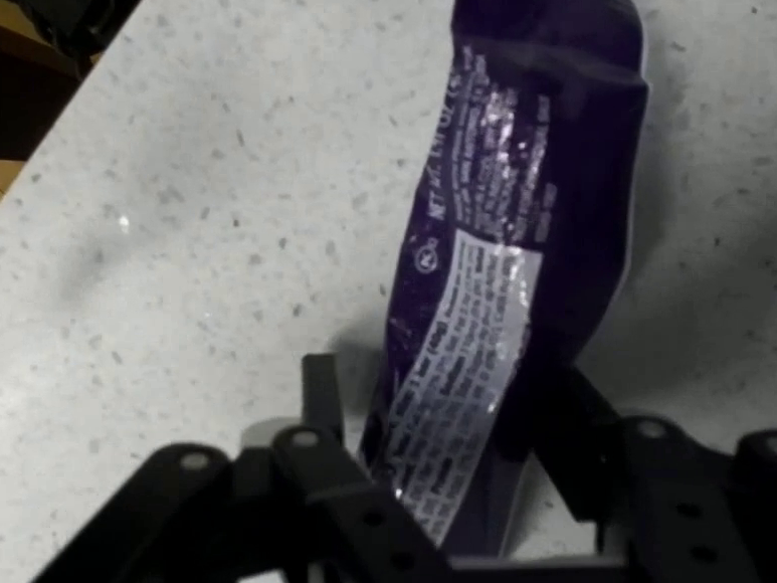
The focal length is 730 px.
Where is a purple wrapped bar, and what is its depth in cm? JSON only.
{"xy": [552, 146], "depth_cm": 12.9}
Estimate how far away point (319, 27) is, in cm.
16.3
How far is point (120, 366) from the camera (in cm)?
18.2
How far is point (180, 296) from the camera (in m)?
0.177
